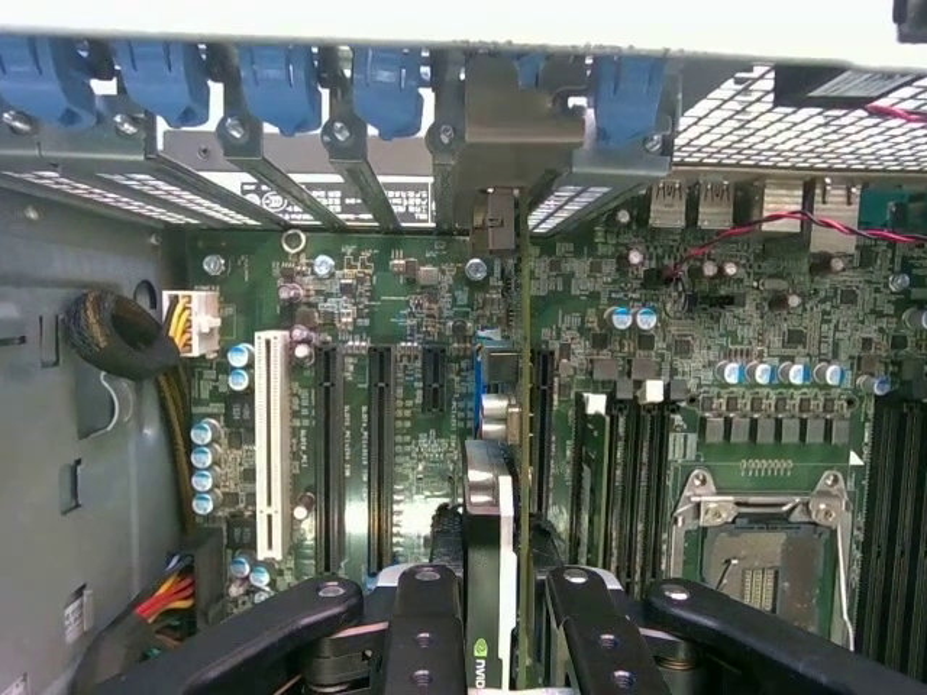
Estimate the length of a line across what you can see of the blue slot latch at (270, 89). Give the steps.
Physical size ≈ 1.2 cm
Edge pixels: (245, 94), (316, 82)
Size in the image = √((316 − 245)² + (94 − 82)²) = 72 px
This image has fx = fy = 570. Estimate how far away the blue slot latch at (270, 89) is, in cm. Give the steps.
Depth = focal length × physical size ÷ size in the image = 570 × 1.2 ÷ 72 = 9.5 cm
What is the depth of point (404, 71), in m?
0.097
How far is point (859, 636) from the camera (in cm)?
23.8
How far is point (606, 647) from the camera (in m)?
0.081
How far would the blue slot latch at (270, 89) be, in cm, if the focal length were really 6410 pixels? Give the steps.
Depth = focal length × physical size ÷ size in the image = 6410 × 1.2 ÷ 72 = 106.8 cm
